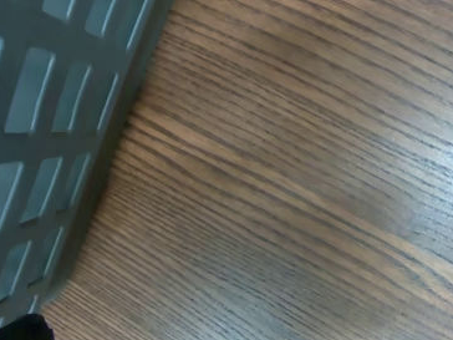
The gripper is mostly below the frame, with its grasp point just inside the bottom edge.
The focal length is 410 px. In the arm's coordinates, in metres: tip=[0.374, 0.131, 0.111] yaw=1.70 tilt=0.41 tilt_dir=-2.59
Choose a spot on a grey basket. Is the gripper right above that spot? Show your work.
Grey basket: at (9, 50)
Where the gripper would land: (305, 241)
Gap right in the picture: about -0.083 m
Gap up in the picture: about 0.075 m
Picture right, in the arm's axes = (cos(yaw), sin(yaw)) = (cos(1.70), sin(1.70)) = (-0.129, 0.992)
Picture up, in the arm's axes = (-sin(yaw), cos(yaw)) = (-0.992, -0.129)
Move = gap right * picture right + gap up * picture up = -0.083 * (-0.129, 0.992) + 0.075 * (-0.992, -0.129) = (-0.064, -0.092) m
Target = tip + move = (0.374, 0.131) + (-0.064, -0.092) = (0.310, 0.039) m
Length of the move = sqrt((-0.064)^2 + (-0.092)^2) = 0.112 m
Lined up (within 0.02 m)? 0.112 >= 0.02, so no
